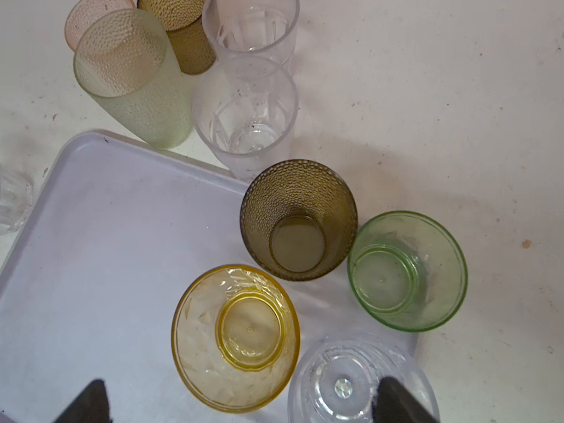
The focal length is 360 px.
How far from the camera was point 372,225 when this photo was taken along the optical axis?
0.261 metres

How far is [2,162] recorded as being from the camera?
14.61 inches

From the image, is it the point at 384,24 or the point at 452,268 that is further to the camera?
the point at 384,24

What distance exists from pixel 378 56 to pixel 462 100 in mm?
90

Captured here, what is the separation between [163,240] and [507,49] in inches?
14.95

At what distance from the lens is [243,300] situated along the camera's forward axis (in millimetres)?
320

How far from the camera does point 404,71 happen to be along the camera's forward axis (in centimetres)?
37.7

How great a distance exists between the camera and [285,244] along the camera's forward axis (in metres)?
0.330

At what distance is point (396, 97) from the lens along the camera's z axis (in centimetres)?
36.9

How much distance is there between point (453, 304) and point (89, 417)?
0.224 m

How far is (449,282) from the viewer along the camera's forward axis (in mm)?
261

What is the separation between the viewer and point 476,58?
0.377 metres

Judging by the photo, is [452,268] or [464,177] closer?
[452,268]

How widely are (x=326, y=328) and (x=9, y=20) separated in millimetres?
526

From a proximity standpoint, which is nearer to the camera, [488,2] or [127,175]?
[127,175]

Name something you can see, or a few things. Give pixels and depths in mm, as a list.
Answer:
- tray (77, 290): 331 mm

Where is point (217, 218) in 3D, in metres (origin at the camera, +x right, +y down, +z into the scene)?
(-0.065, 0.007, 0.343)

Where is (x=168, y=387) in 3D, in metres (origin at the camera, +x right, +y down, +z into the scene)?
(-0.101, 0.143, 0.308)
